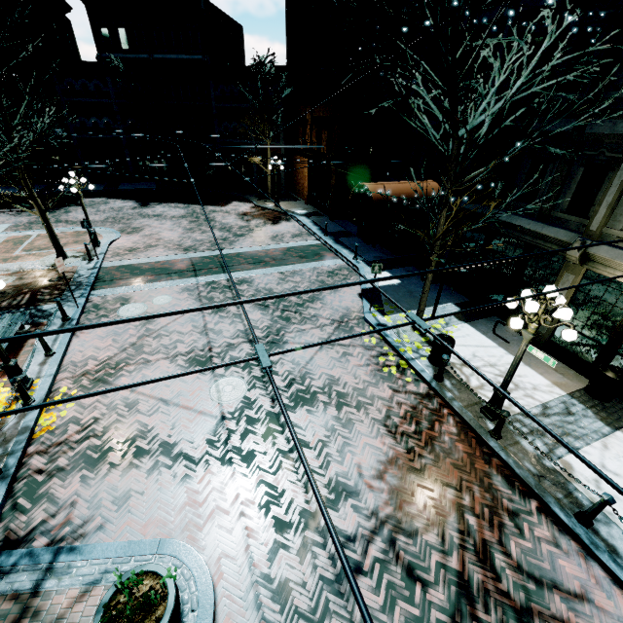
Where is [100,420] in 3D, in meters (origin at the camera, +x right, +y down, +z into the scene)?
(-5.19, 2.67, 7.67)

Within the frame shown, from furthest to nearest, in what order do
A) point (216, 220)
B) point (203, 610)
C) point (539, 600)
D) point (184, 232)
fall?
point (216, 220) → point (184, 232) → point (539, 600) → point (203, 610)

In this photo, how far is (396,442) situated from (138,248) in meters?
16.5

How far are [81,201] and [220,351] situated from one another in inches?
501

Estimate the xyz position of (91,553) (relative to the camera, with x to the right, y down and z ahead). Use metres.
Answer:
(-3.70, 4.06, 5.23)

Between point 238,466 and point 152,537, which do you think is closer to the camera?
point 152,537

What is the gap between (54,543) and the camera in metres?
5.47

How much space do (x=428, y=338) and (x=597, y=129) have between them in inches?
281

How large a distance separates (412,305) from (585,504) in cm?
774

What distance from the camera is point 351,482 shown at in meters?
6.55

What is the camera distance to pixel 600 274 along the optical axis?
8.54 meters

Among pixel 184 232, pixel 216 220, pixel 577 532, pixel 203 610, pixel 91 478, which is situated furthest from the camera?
pixel 216 220

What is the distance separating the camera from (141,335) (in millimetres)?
10602

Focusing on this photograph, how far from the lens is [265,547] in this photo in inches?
217

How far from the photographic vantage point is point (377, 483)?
21.5 ft

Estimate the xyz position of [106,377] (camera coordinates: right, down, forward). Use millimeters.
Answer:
(-5854, 1877, 8898)

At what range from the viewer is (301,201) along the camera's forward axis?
27109 mm

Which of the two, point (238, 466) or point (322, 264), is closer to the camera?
point (238, 466)

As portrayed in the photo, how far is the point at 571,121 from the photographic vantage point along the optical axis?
8695mm

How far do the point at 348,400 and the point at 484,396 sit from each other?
3710mm

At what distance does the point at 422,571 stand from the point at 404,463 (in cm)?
195

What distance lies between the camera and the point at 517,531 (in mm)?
5848

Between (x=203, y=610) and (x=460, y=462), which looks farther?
(x=460, y=462)
